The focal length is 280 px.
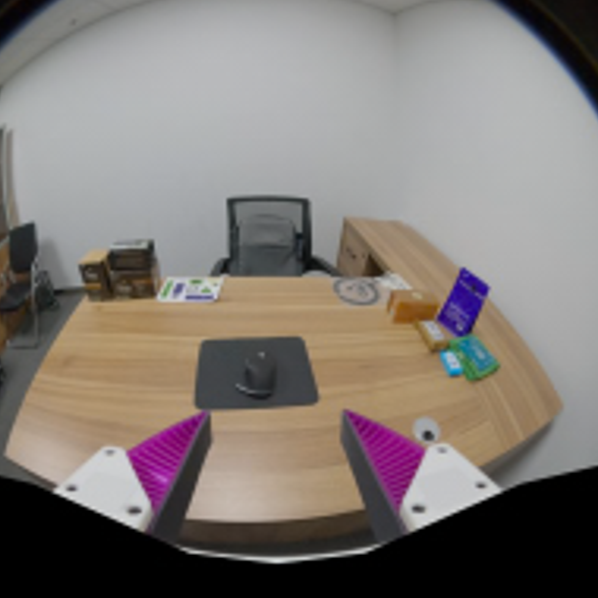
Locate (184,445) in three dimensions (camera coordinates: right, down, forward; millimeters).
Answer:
(-54, 70, 110)

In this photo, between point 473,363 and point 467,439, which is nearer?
point 467,439

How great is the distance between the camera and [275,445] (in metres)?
0.445

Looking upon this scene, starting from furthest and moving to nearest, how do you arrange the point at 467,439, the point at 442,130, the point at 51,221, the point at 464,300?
the point at 51,221 > the point at 442,130 > the point at 464,300 > the point at 467,439

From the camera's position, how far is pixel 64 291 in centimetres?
186.4

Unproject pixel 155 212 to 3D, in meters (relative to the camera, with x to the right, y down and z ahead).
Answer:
(-1.022, -0.645, 1.736)

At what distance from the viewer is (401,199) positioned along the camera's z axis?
1827mm

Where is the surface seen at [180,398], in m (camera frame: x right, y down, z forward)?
(-0.239, 0.201, 0.500)

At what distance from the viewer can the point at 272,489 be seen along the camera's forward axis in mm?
372

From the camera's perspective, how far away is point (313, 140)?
1655mm

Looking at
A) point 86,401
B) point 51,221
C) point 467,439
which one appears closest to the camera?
point 86,401

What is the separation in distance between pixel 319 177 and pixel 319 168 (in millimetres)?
70

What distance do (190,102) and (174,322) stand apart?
1.574 metres

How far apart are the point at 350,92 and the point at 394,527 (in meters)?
2.103

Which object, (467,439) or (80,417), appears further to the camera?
(467,439)

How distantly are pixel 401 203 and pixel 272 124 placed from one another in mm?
1052

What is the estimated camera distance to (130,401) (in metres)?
0.465

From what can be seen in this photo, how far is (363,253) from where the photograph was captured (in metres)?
1.386

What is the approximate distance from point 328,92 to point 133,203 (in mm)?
1588

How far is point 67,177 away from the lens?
138.2 centimetres

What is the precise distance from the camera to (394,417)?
52.1cm

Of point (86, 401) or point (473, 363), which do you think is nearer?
point (86, 401)

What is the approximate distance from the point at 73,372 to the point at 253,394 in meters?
0.454
